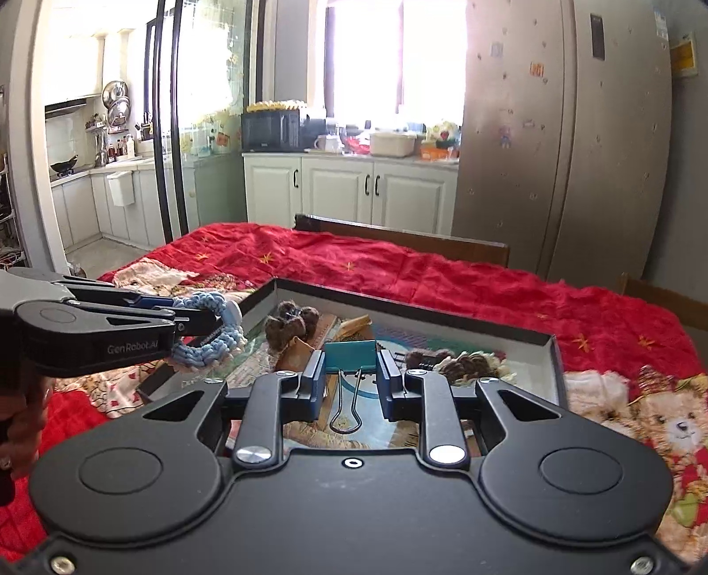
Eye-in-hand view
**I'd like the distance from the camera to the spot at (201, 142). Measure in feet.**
I'd say 5.9 feet.

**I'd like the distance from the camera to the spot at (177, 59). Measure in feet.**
I'd say 4.4 feet.

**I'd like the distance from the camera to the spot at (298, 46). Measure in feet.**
I'd say 6.2 feet.

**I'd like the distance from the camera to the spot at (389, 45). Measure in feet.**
I'd say 5.8 feet.

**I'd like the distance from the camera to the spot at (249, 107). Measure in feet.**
I'd say 6.1 feet.

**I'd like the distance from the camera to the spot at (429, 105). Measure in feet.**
I'd say 6.0 feet.

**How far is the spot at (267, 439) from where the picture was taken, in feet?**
0.2 feet.

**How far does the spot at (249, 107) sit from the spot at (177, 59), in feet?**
That's roughly 2.0 feet.

